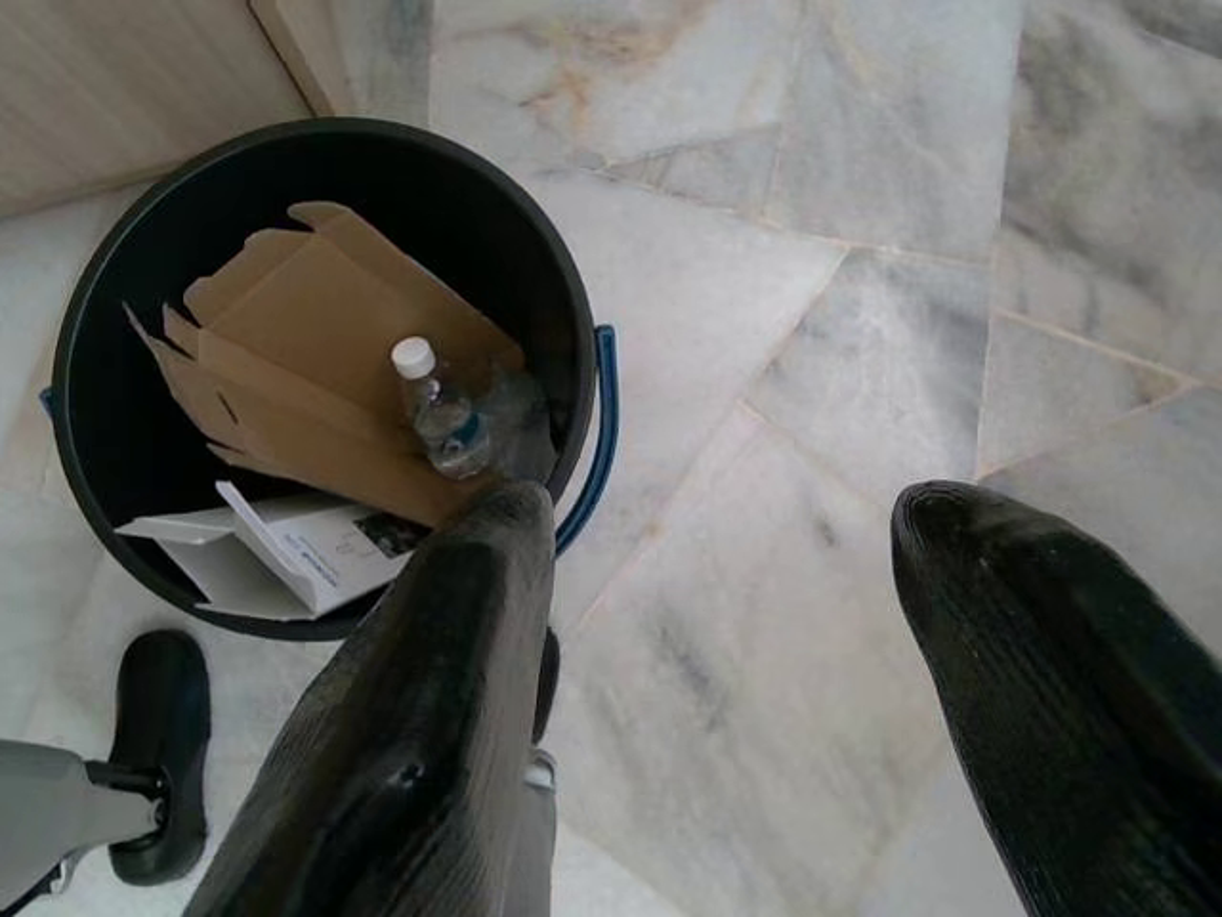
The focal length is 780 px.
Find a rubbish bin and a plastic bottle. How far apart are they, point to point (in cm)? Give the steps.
Rubbish bin: pixel (134, 453), depth: about 46.8 cm
Plastic bottle: pixel (443, 415), depth: about 58.6 cm
Gap across the image: about 16.4 cm
Depth gap = 58.6 - 46.8 = 11.8 cm
Total distance = sqrt(gap across the image^2 + depth gap^2) = sqrt(16.4^2 + 11.8^2) = 20.2 cm
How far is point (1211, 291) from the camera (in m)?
0.79
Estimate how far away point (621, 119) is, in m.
0.76
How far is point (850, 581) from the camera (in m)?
0.72
